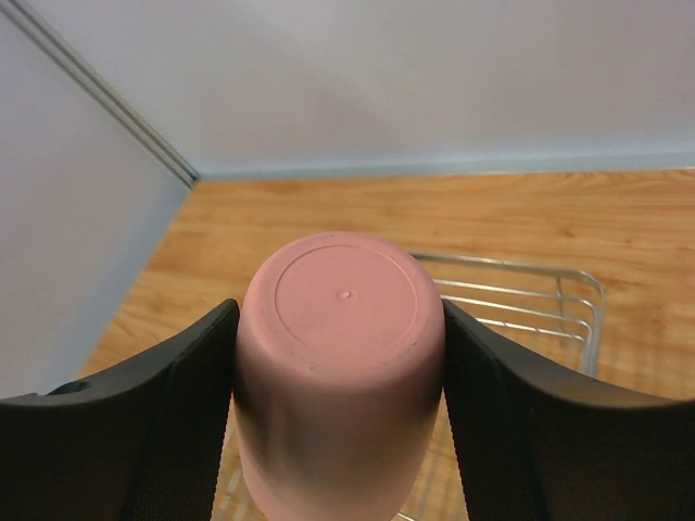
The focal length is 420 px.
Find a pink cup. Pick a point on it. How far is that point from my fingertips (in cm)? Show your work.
Where the fingertips would meet: pixel (339, 316), depth ≈ 14.9 cm
Pink cup: pixel (341, 335), depth ≈ 10.4 cm
Ahead = object depth - fingertip depth = 10.4 - 14.9 = -4.5 cm
Right of the fingertips ≈ 0.1 cm
Down from the fingertips ≈ -0.1 cm
Distance = √(ahead² + right² + down²) = √((-4.5)² + 0.1² + (-0.1)²) = 4.5 cm
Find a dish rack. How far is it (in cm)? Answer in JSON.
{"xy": [546, 308], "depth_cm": 42.2}
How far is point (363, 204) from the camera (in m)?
0.621
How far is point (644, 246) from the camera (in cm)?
41.1
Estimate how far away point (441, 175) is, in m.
0.582
